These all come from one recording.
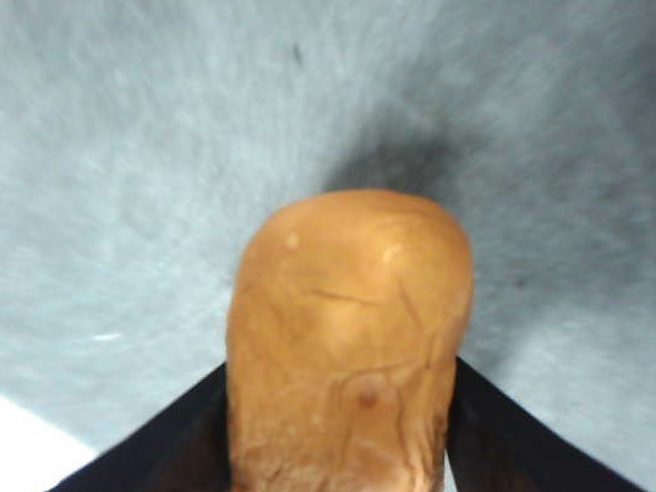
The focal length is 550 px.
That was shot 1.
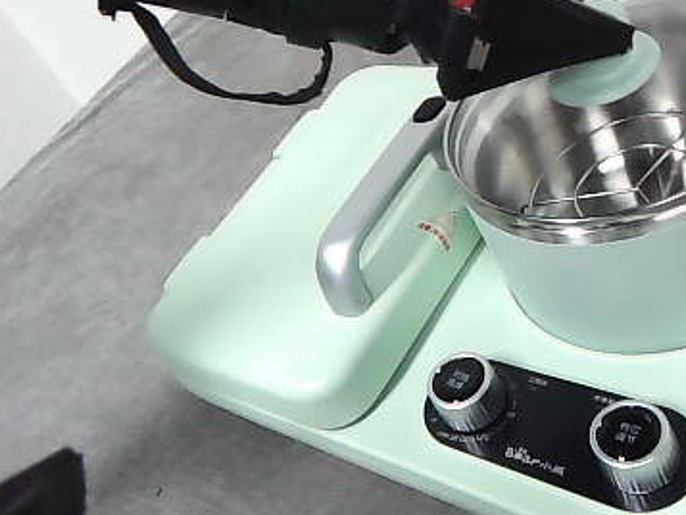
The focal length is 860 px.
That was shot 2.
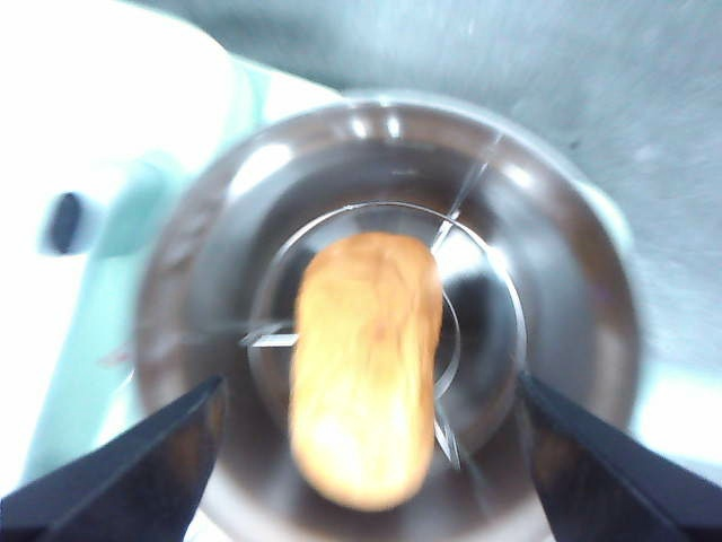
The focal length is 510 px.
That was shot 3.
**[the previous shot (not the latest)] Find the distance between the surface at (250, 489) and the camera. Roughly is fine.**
0.52 m

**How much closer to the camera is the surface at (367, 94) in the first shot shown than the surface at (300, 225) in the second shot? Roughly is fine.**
0.38 m

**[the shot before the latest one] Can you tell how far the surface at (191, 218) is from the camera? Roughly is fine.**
0.75 m

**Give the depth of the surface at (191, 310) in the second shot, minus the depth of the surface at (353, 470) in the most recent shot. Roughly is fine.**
0.34 m

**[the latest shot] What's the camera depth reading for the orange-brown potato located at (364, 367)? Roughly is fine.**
0.16 m

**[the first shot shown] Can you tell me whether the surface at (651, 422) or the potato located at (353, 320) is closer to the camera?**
the potato located at (353, 320)

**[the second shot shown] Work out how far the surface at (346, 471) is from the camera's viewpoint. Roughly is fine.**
0.50 m

